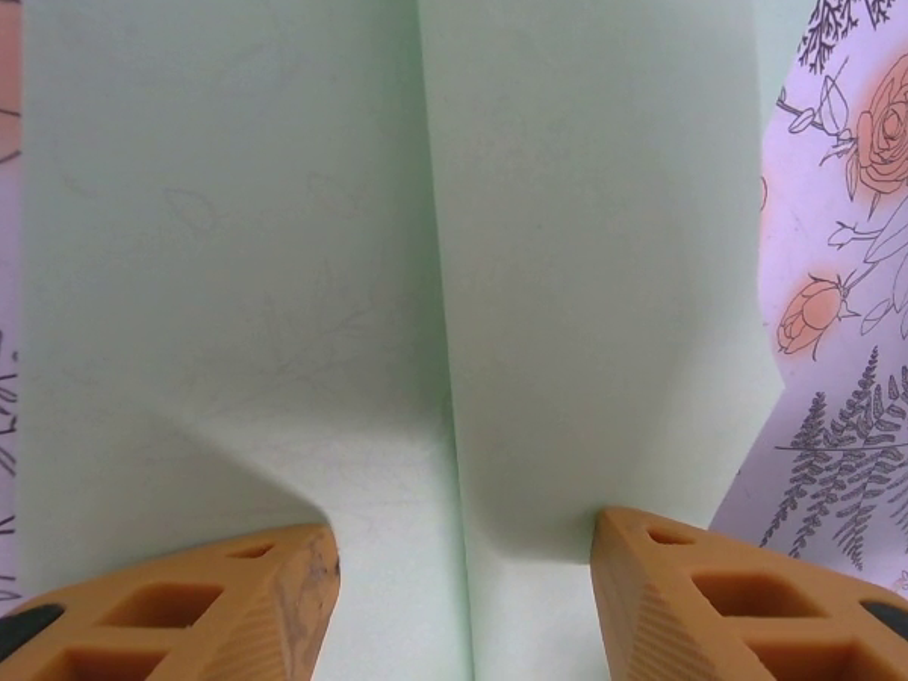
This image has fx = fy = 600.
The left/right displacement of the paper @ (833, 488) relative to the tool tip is 0.105 m right.
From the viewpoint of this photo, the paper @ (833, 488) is 0.161 m away.
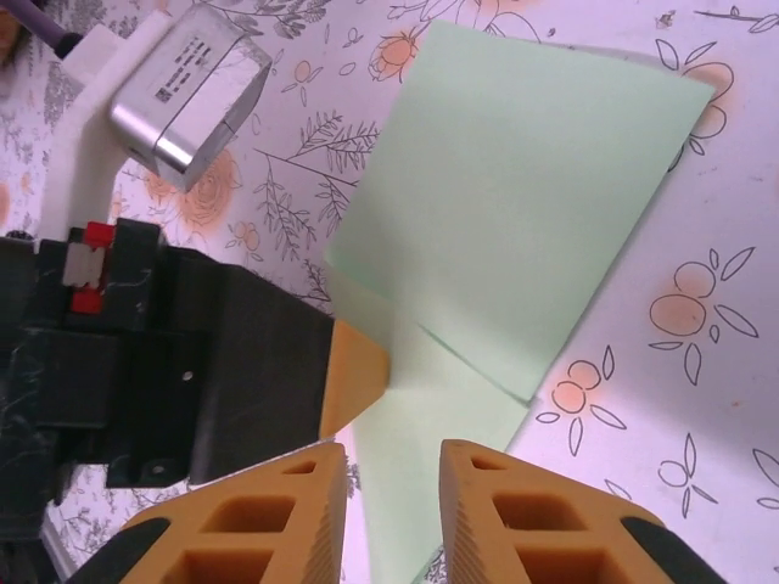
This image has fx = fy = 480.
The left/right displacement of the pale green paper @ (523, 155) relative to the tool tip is 0.042 m right.
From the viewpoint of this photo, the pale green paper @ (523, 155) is 0.152 m away.
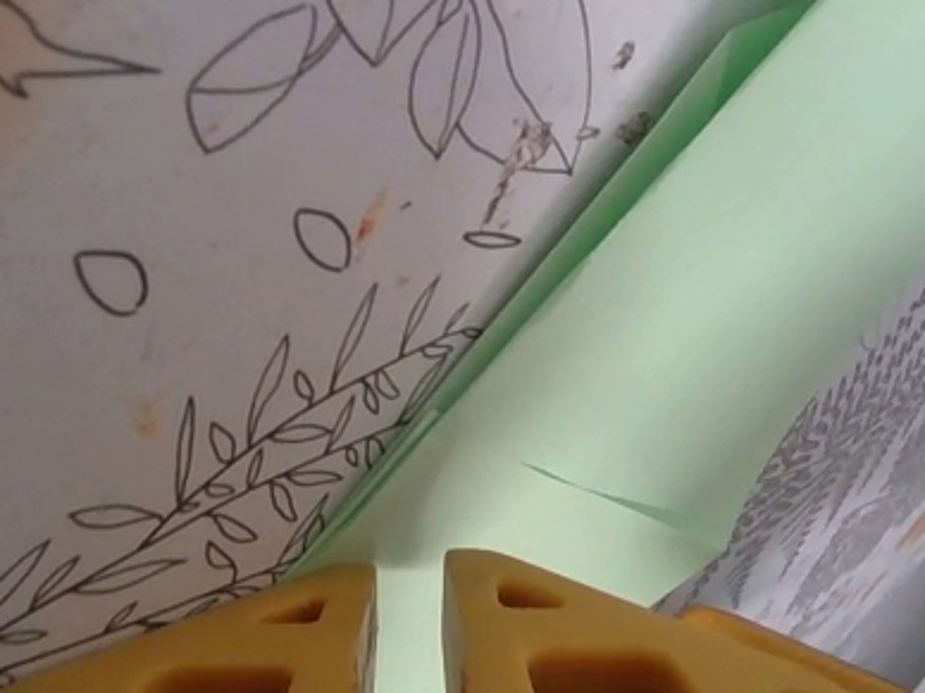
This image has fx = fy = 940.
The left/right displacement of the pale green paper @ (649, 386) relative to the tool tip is 0.030 m right.
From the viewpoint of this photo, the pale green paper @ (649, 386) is 0.117 m away.
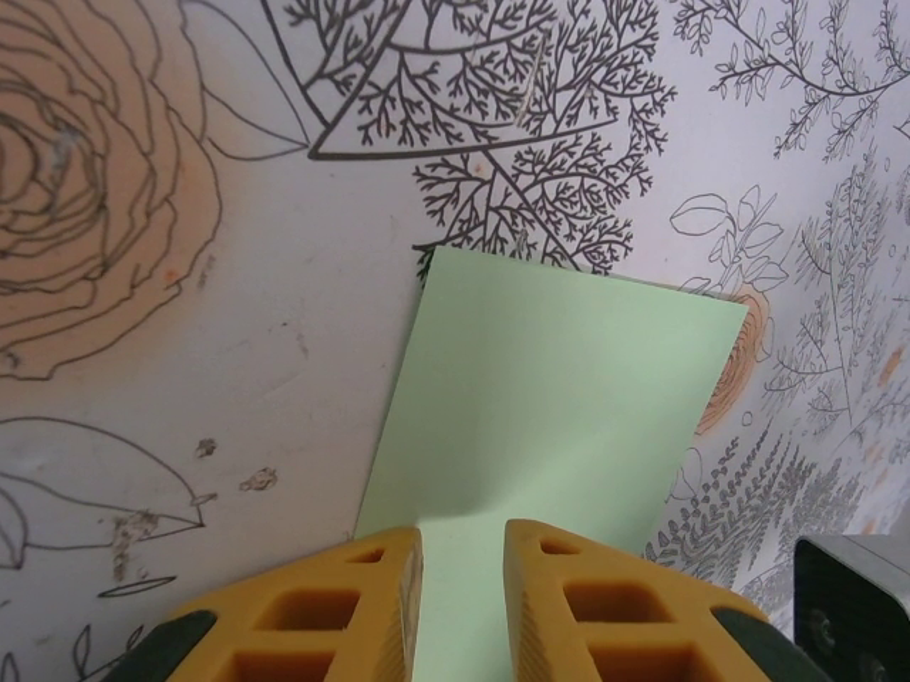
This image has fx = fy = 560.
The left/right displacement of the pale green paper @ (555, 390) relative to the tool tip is 0.017 m right.
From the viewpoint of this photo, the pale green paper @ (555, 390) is 0.101 m away.
